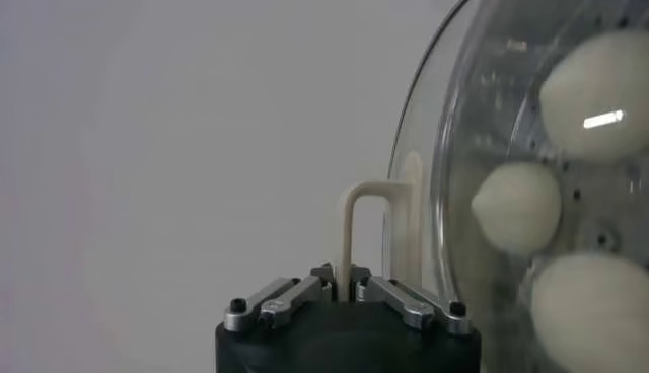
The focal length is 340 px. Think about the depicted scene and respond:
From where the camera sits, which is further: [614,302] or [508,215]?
[508,215]

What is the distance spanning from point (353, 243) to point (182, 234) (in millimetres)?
271

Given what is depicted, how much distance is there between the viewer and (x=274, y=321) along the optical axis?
0.506 feet

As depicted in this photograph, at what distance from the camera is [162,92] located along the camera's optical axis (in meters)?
0.537

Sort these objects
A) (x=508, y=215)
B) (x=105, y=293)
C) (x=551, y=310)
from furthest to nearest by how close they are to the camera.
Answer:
1. (x=105, y=293)
2. (x=508, y=215)
3. (x=551, y=310)

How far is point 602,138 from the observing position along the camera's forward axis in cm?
19.3

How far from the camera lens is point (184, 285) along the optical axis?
0.518 meters

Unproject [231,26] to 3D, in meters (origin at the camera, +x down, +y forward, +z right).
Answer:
(-0.269, 0.543, -0.152)

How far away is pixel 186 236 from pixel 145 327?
0.151 m

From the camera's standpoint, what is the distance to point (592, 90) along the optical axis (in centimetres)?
18.9

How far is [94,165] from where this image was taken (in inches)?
21.07

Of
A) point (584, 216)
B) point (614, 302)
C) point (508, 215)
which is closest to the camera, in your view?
point (614, 302)

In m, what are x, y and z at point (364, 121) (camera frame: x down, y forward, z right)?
(-0.115, 0.546, 0.065)

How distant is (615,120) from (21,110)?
749 millimetres

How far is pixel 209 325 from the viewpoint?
51.2 centimetres

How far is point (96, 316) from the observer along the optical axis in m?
0.514

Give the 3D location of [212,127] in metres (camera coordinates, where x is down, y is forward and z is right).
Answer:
(-0.105, 0.541, -0.182)

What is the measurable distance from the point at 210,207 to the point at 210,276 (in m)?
0.107

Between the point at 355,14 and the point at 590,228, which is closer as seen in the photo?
the point at 590,228

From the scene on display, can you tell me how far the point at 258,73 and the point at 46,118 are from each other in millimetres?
351

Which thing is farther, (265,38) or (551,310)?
(265,38)

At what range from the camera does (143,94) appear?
0.538 metres

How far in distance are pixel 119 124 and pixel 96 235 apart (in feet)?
0.597
